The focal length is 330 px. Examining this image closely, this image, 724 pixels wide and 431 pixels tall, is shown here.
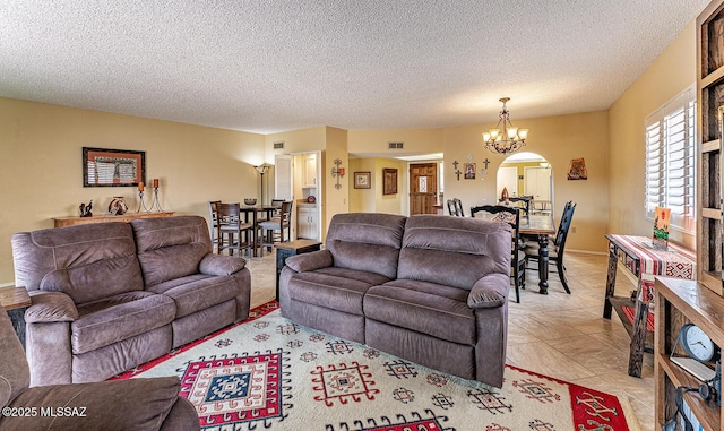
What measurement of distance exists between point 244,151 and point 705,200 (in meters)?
7.69

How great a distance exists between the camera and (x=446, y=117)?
626 cm

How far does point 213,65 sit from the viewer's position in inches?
140

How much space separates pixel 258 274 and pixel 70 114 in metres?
3.91

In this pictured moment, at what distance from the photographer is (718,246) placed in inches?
57.7

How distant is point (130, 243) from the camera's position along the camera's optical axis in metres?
2.83

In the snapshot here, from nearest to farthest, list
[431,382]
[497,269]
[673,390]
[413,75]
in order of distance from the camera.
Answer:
[673,390] → [431,382] → [497,269] → [413,75]

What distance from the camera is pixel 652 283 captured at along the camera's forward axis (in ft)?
7.20

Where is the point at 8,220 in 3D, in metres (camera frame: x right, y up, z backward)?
(-5.01, -0.06, -4.66)

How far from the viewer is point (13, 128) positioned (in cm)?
466

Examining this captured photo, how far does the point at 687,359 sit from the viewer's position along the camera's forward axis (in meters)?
1.42

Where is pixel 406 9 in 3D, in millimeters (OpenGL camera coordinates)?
(338, 1555, -2486)

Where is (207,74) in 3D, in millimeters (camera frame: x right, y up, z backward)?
(-1794, 1643, -3824)

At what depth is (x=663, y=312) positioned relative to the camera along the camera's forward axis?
1.56 m

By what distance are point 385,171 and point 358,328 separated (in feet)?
26.4

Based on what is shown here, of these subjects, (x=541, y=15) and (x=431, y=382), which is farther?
(x=541, y=15)

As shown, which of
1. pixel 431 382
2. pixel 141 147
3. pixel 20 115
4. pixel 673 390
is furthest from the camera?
pixel 141 147

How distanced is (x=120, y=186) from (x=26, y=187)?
1190 mm

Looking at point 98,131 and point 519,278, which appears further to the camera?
point 98,131

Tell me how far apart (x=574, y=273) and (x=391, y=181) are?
254 inches

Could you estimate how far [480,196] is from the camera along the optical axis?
23.3 ft

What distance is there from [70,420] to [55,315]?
1314 mm

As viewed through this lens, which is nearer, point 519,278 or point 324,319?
point 324,319
